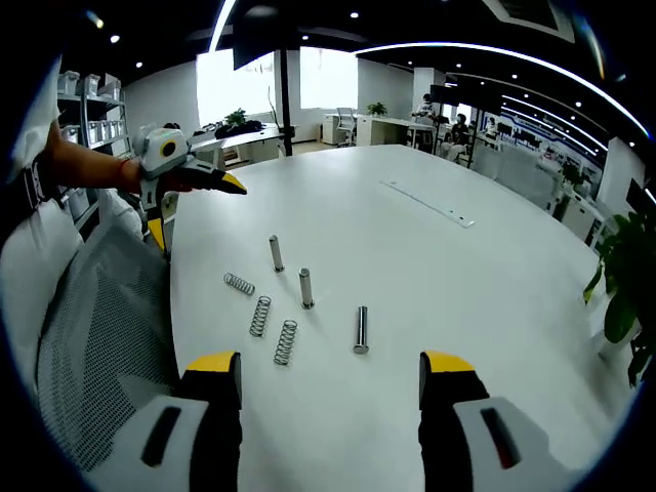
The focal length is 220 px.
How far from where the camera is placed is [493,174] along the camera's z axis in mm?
780

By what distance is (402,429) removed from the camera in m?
0.146

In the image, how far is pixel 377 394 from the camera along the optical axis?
17.8 cm

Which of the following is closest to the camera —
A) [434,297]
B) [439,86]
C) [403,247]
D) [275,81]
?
[434,297]

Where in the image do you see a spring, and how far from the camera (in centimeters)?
(286,342), 22.3 centimeters

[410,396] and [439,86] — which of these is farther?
[439,86]

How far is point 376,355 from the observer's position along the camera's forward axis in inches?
8.40

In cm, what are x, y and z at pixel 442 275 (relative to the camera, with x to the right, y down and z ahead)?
(17.3, 3.3, 30.7)

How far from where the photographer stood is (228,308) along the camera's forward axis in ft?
0.848

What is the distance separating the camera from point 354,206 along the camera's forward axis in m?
0.476

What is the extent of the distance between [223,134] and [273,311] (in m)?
2.373

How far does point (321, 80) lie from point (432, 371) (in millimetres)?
5627

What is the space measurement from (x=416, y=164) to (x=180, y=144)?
0.835 m

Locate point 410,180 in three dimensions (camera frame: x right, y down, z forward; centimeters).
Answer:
(24.8, -23.1, 62.5)

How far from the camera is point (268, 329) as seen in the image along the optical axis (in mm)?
238

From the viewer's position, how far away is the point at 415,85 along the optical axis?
411.6 centimetres

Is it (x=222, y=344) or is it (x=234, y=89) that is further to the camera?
(x=234, y=89)

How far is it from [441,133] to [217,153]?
13.953 ft
